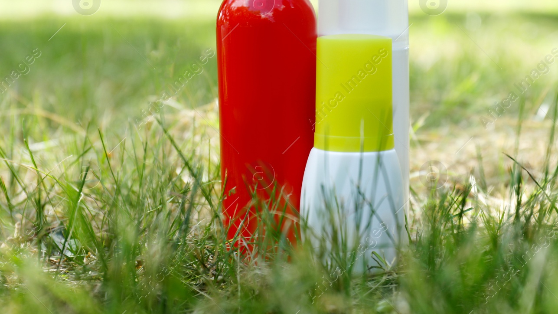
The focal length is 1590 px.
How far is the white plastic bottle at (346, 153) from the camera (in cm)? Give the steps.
Endpoints: (353, 34), (353, 270)
Real span ≈ 10.5 cm
Span in pixels = 270 - 34 = 236 px
Distance = focal length · real span / span in pixels = 1590 · 10.5 / 236 = 70.7 cm
